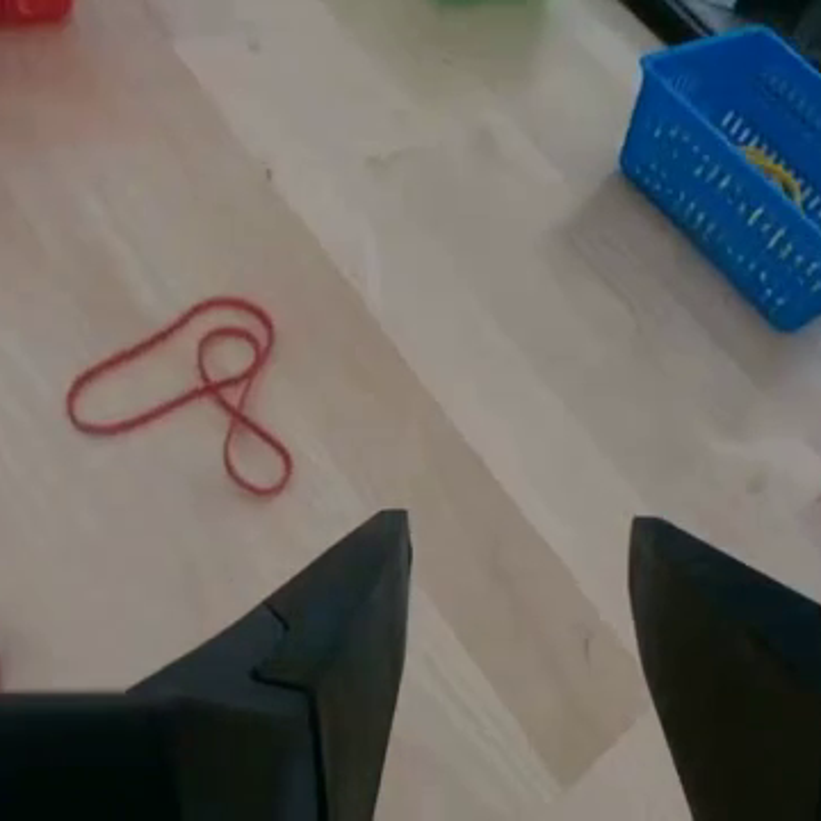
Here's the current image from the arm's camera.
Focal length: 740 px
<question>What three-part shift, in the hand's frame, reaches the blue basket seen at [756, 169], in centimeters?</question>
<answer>right: 11.9 cm, up: 4.3 cm, forward: 24.2 cm</answer>
